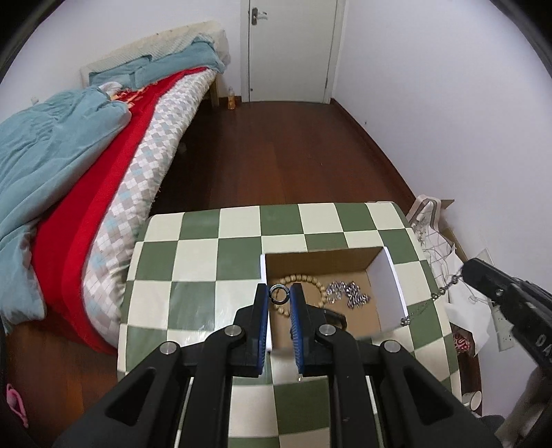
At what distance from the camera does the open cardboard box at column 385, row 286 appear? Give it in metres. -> 0.276 metres from the camera.
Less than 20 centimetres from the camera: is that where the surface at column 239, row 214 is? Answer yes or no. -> no
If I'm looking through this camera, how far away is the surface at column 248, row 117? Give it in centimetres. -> Maybe 162.8 centimetres.
